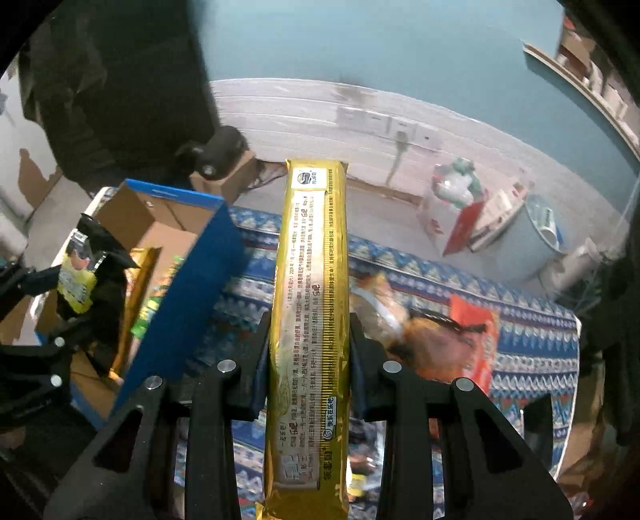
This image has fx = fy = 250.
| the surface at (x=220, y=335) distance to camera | 29 cm |
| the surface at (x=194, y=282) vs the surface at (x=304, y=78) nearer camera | the surface at (x=194, y=282) |
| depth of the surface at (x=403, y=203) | 90 cm |
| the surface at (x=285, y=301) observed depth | 10 cm |
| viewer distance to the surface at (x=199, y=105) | 73 cm |
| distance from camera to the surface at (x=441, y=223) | 66 cm |
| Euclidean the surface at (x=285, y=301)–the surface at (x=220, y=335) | 24 cm |
